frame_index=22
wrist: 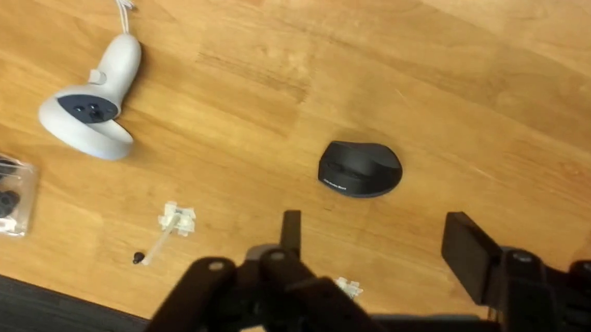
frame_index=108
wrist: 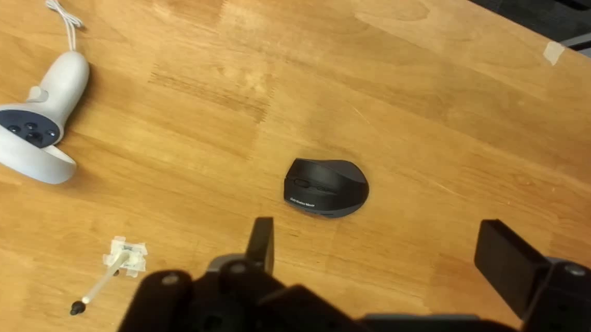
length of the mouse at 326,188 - 0.105 meters
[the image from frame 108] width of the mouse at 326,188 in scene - 0.067 meters
